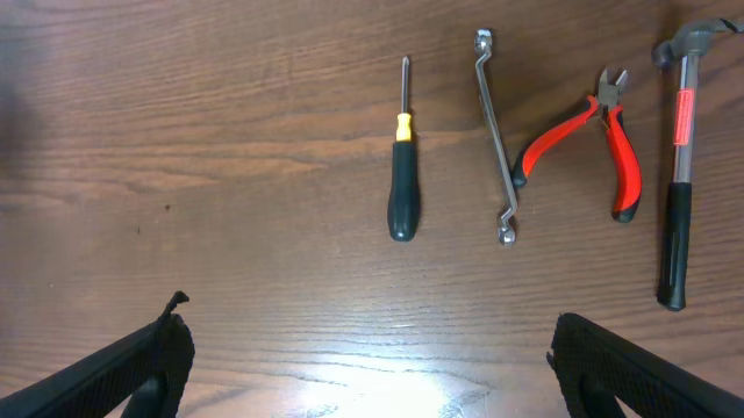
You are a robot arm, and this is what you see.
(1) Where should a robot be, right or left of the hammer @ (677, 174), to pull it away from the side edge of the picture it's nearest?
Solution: Left
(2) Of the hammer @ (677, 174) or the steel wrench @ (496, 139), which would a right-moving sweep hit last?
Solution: The hammer
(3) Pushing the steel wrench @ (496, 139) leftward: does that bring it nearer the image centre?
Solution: Yes
